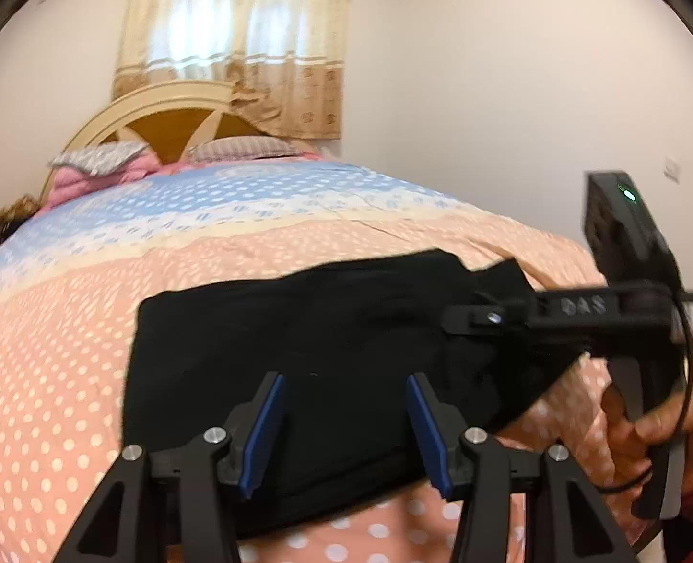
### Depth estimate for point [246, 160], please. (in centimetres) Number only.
135.1

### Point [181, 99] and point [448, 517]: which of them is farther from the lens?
point [181, 99]

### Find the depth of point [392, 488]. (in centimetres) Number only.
13.2

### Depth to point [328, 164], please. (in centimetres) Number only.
128.8

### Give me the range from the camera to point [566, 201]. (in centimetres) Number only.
114.2

